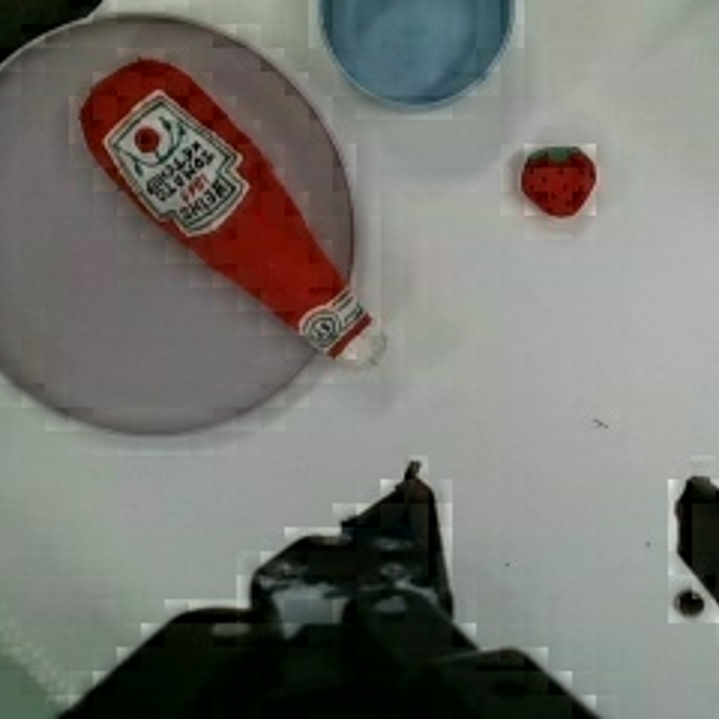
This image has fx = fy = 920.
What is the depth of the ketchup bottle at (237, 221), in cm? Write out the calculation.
True size ≈ 5.6 cm
Edges: (203, 256), (277, 182)
Size in the image = √((277 - 203)² + (256 - 182)²) = 105 px
Distance = focal length · true size / size in the image = 920 · 5.6 / 105 = 49.1 cm
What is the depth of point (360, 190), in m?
0.544
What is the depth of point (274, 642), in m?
0.109
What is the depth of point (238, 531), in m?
0.551
